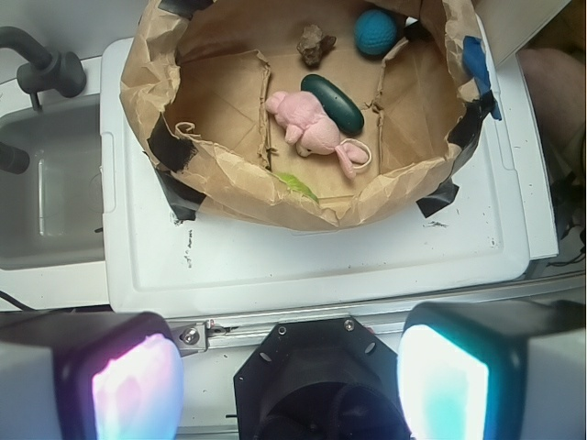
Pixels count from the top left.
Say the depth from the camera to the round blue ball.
Depth: 27.1 centimetres.
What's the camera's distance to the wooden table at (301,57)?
I can't find the wooden table in this picture.
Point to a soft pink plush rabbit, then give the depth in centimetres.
(307,124), 26.3 centimetres
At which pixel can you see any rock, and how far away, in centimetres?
(315,43), 27.8 centimetres
